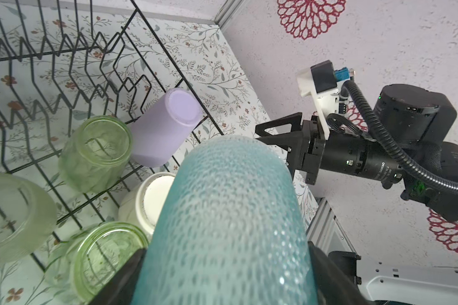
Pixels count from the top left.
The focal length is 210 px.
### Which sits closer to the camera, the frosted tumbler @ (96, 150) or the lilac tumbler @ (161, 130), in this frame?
the frosted tumbler

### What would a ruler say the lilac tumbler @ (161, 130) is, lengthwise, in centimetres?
13.9 cm

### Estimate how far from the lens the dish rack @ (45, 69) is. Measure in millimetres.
349 mm

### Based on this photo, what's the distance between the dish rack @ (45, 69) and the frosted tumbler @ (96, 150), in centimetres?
21.9 cm

